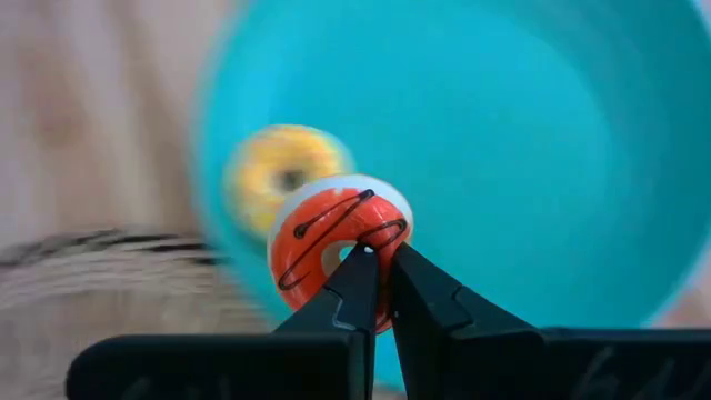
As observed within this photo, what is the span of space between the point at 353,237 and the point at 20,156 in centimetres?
22.1

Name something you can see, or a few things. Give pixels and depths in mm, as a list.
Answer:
- red donut (333, 231): 100 mm

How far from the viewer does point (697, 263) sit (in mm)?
126

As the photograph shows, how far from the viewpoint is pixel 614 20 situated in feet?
0.48

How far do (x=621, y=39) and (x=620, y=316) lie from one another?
11.0 centimetres

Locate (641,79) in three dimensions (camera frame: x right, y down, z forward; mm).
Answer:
(116, -48, 144)

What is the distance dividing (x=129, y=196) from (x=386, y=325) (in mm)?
160

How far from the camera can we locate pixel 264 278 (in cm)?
15.0

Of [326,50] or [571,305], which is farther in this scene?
[326,50]

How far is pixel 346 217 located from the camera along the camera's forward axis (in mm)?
100

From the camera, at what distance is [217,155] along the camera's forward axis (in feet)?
0.52

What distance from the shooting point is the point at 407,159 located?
163 millimetres

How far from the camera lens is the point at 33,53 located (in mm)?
215

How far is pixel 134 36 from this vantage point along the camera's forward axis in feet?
0.67

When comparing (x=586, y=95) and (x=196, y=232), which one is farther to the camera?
(x=196, y=232)

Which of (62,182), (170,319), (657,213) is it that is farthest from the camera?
(62,182)

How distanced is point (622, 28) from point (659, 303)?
108 millimetres

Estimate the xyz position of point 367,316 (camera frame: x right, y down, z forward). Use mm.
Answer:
(2, 21, 64)
